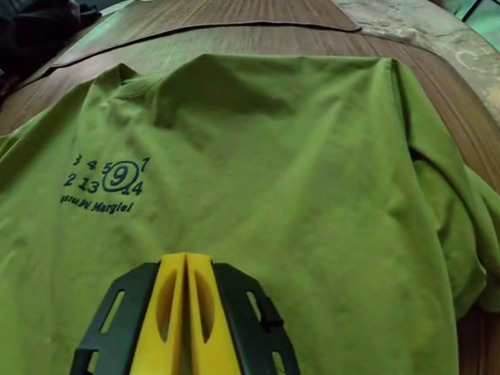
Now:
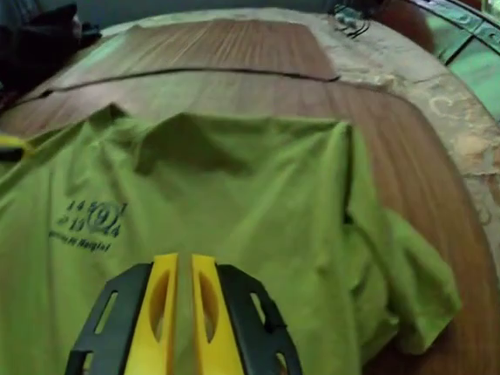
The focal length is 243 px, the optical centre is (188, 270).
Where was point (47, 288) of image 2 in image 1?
[60, 262]
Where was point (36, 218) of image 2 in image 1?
[44, 189]
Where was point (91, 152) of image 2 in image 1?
[100, 112]
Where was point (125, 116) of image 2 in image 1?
[135, 76]
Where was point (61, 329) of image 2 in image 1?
[78, 304]
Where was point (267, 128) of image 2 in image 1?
[302, 67]
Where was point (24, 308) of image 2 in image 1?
[35, 288]
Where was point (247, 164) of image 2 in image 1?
[286, 103]
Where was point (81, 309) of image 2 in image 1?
[101, 282]
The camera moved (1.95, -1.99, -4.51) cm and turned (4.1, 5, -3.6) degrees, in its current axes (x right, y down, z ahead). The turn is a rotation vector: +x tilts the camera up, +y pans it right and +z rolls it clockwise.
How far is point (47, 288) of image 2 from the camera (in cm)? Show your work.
Match in image 1: (60, 262)
Lens distortion: too large to triangulate
Depth by eye ≈ 23.2 cm
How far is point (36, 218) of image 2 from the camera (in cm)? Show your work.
Match in image 1: (44, 189)
Lens distortion: too large to triangulate
Depth by eye ≈ 27.8 cm
